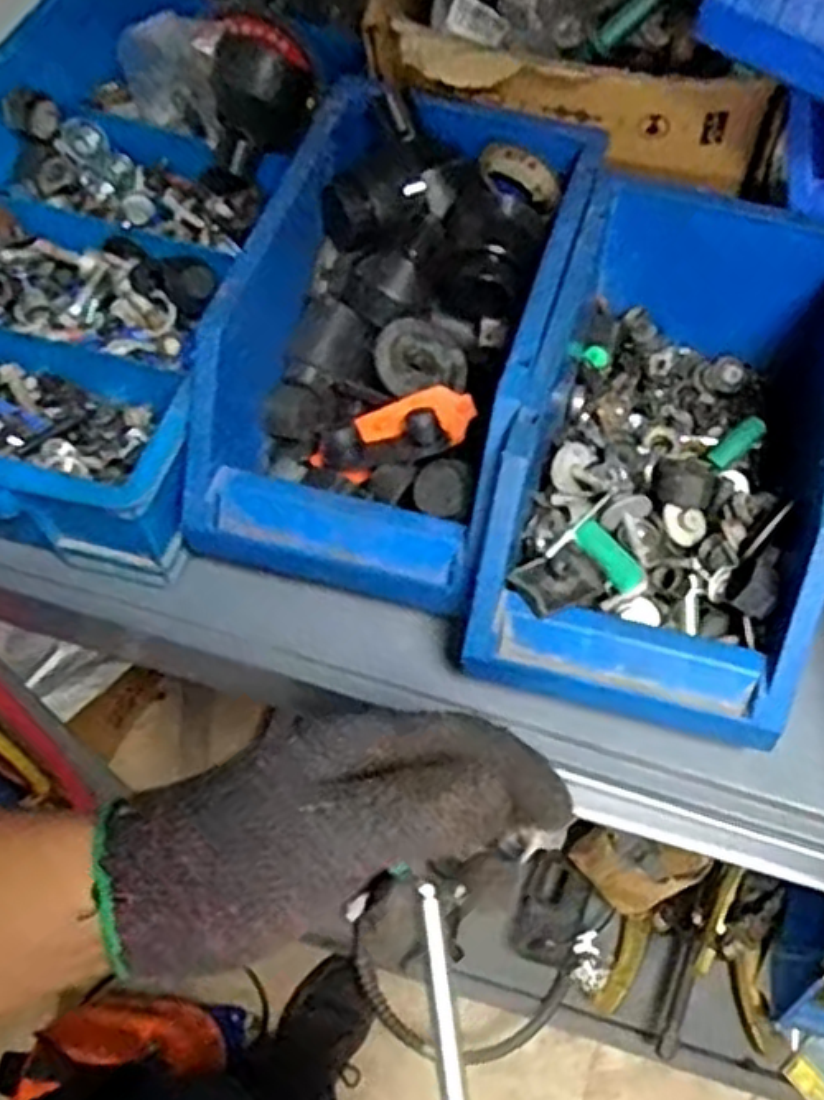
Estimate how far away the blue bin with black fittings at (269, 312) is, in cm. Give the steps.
Opposite edges: (446, 99), (295, 577)
True span ~ 25.0 cm
Apparent span = sqrt((446 - 295)**2 + (577 - 99)**2) = 501 px
Focal length ~ 1000 px
Depth = focal length * true span / apparent span = 1000 * 25.0 / 501 = 49.9 cm
